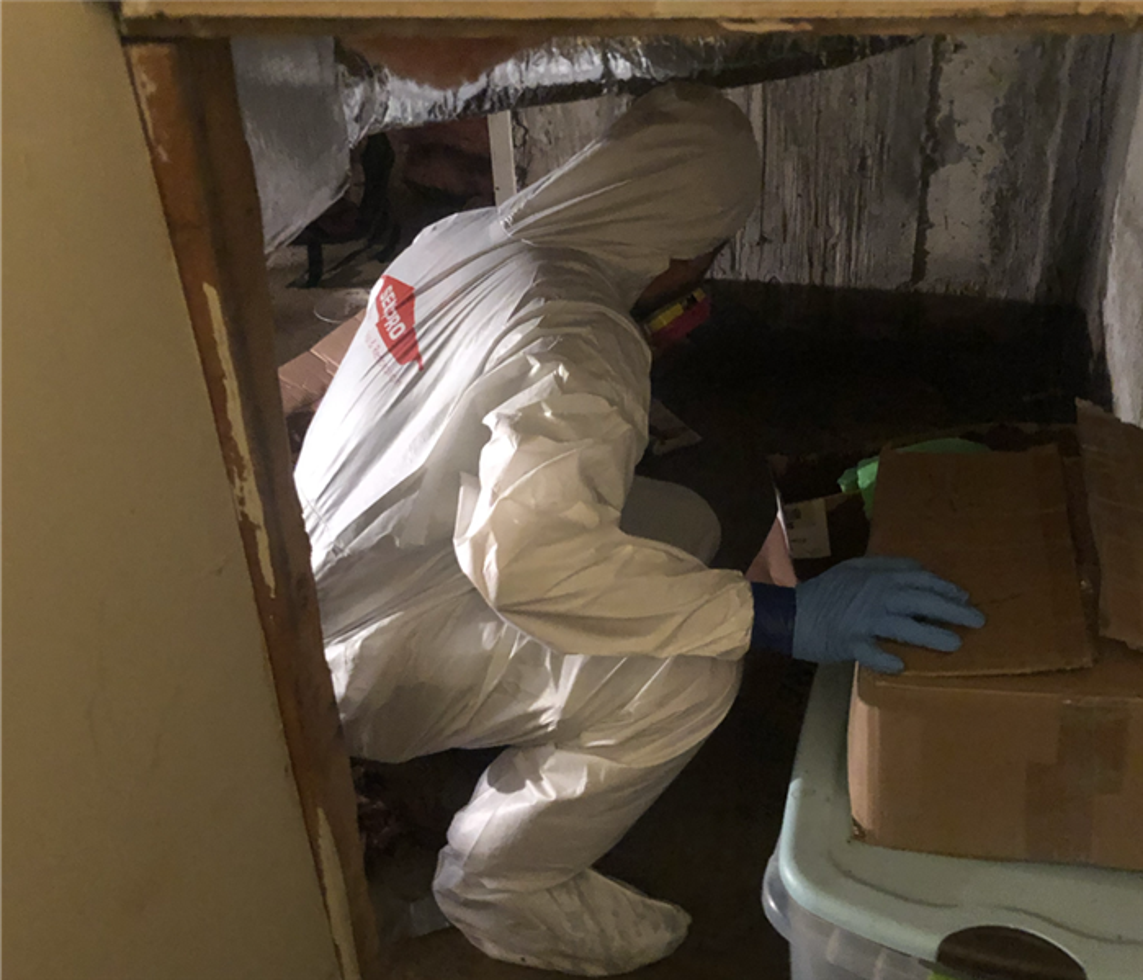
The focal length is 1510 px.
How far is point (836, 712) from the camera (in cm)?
156.9
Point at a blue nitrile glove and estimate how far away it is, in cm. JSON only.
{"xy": [877, 612], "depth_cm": 142.9}
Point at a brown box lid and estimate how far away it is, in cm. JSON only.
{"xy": [990, 555], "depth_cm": 147.2}
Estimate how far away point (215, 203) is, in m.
1.204
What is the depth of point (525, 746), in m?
1.836
